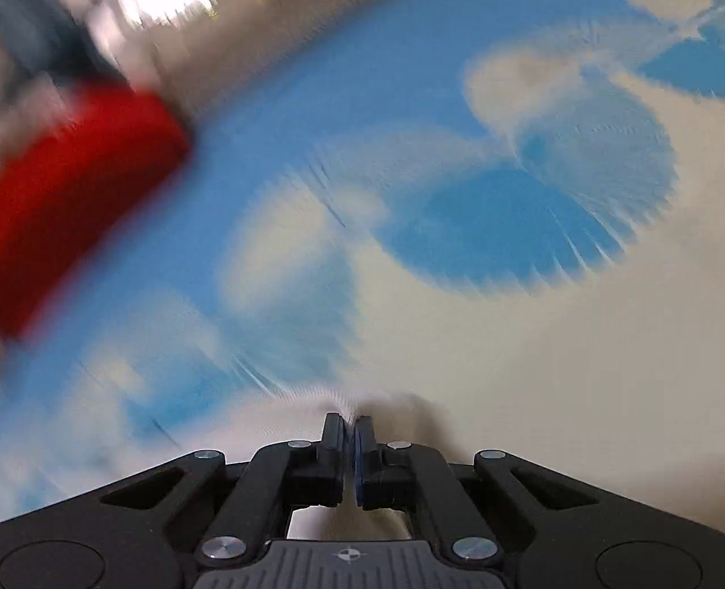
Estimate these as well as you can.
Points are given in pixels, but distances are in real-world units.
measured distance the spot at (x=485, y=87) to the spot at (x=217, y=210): 35cm
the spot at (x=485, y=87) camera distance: 39cm
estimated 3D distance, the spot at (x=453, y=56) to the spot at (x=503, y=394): 44cm
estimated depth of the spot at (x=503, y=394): 21cm
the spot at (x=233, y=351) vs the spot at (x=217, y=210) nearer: the spot at (x=233, y=351)
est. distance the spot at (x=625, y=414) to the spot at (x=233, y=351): 29cm
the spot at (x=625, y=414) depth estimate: 17cm
